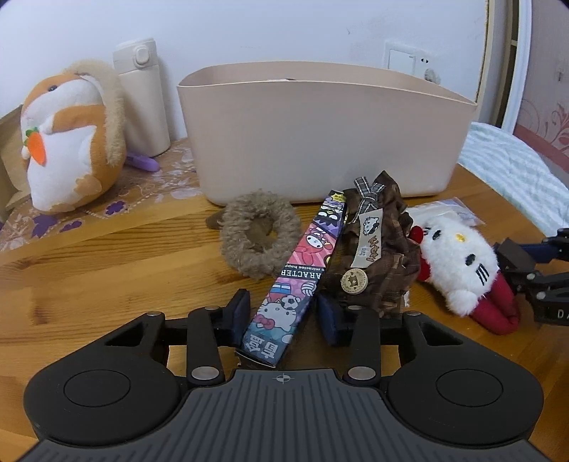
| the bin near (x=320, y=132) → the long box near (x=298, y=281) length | 11.7 centimeters. |
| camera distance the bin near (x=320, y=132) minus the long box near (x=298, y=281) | 4.7 centimeters. |
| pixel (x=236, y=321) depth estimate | 10.8 centimeters. |
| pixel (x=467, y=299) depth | 13.9 centimeters. |
